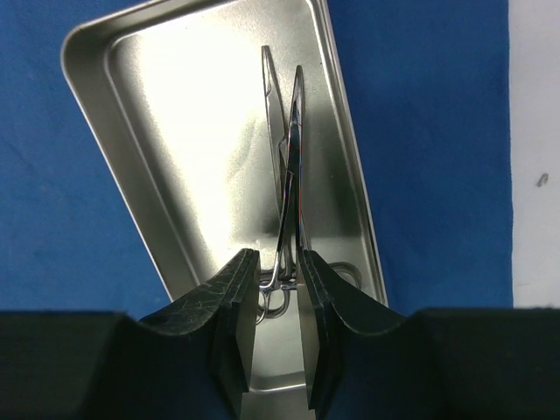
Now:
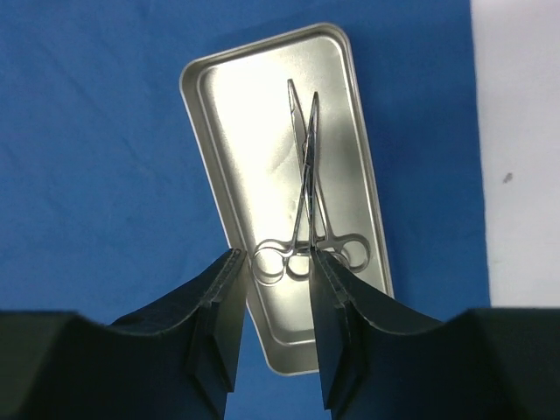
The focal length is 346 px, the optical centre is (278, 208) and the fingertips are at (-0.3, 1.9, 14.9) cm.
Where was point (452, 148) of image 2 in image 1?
[471, 143]
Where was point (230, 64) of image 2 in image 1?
[155, 29]
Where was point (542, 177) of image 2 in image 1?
out of view
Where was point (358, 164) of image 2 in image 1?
[343, 170]
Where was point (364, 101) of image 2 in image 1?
[347, 80]
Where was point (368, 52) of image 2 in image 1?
[351, 6]
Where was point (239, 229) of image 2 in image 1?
[187, 262]
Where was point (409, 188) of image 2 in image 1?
[412, 199]
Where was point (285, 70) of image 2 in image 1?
[236, 37]
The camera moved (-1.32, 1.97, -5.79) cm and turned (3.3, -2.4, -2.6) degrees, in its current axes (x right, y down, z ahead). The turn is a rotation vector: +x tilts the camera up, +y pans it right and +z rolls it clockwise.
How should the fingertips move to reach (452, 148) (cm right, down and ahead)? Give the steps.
In image 1: (471, 143)
Lens distortion: small
Without the rotation = (471, 143) rotated by (-3.3, 2.4, 2.6) degrees = (491, 171)
Parallax in x = 491 − 452 = 39 px
Pixels from centre = 491 − 278 = 213 px
Depth = (focal length × move right − pixels from centre × move ahead) / parallax = (346 × (-1.32) − 213 × (-5.79)) / 39 = (-456.72 − (-1233.27)) / 39 = 776.55 / 39 = 19.9 cm
Right of the camera ≈ 10.2 cm
Down from the camera ≈ -3.5 cm
From the fingertips = (right, down, depth) − fingertips = (10.2, -3.5, 19.9) − (-0.3, 1.9, 14.9) = (10.5, -5.4, 5.0) cm
Is that point where the fingertips would close? no
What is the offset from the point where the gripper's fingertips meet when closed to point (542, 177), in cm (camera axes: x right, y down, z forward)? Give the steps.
In image 1: out of view, so can't triangulate
Depth ≈ 20.4 cm
Right of the camera ≈ 15.9 cm
Down from the camera ≈ -1.9 cm
From the fingertips = (right, down, depth) − fingertips = (15.9, -1.9, 20.4) − (-0.3, 1.9, 14.9) = (16.2, -3.8, 5.5) cm
Is that point where the fingertips would close? no
